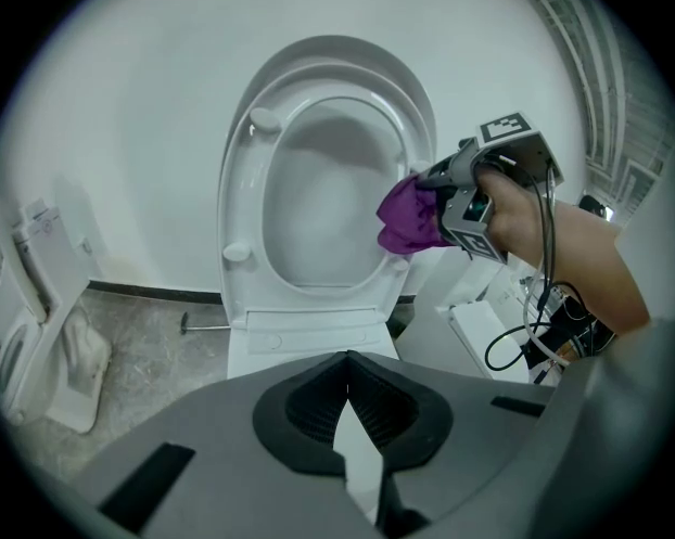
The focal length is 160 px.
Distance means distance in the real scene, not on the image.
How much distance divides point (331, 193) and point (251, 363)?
0.373m

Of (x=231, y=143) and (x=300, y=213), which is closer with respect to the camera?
(x=231, y=143)

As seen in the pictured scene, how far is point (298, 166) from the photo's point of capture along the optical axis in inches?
10.07

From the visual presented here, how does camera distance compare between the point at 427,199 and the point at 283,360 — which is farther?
the point at 283,360

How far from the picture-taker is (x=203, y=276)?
2.277 ft

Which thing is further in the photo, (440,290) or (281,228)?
(440,290)

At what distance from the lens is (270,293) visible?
1.050 feet

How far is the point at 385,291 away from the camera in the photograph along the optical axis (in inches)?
15.94

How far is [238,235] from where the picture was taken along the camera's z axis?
24.0cm

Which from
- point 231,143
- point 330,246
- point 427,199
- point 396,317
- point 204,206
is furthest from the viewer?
point 396,317

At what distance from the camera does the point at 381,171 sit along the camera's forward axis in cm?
29.2

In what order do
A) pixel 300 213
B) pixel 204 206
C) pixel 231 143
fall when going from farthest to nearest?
pixel 204 206 > pixel 300 213 > pixel 231 143

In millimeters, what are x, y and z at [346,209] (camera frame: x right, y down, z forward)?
(18, -120, 319)

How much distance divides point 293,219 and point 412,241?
222 millimetres

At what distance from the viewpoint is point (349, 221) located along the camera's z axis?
0.334 meters

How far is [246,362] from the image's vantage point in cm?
28.5

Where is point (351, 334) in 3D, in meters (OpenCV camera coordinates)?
(0.032, 0.155, 0.374)

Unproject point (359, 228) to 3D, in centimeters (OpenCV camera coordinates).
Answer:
(4.8, -8.9, 34.7)

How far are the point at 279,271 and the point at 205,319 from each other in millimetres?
738

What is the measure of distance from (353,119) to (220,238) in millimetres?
302

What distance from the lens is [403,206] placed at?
0.826 ft

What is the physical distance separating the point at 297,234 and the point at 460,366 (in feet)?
2.372

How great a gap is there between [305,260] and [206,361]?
718mm
